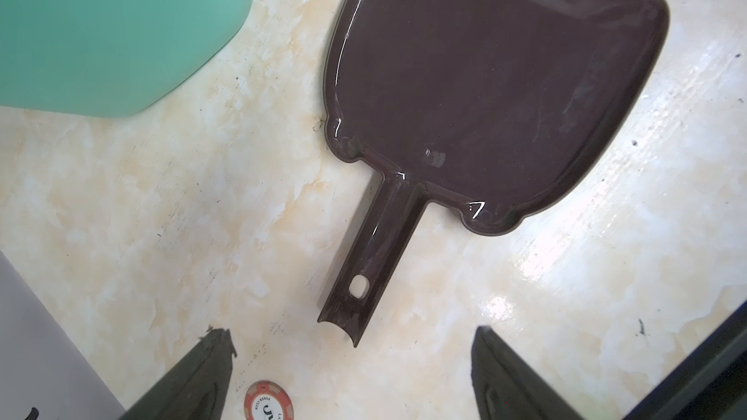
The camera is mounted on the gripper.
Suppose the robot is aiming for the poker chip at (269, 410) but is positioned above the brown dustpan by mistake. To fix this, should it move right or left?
left
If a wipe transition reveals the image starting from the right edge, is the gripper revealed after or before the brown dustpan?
after
